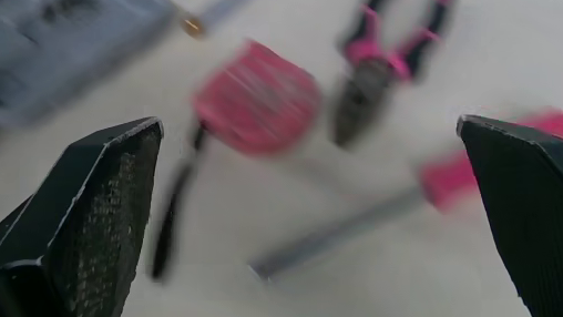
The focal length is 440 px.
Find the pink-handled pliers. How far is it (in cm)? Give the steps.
Pixel: (375, 65)
Edge pixels: (345, 40), (418, 76)
Size in the image = sqrt((418 - 345)^2 + (76 - 40)^2) = 81 px
Real size: about 4.8 cm
Distance from the camera = focal length * real size / size in the image = 440 * 4.8 / 81 = 26.1 cm
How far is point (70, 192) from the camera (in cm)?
6.3
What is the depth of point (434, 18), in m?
0.279
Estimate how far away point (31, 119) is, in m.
0.224
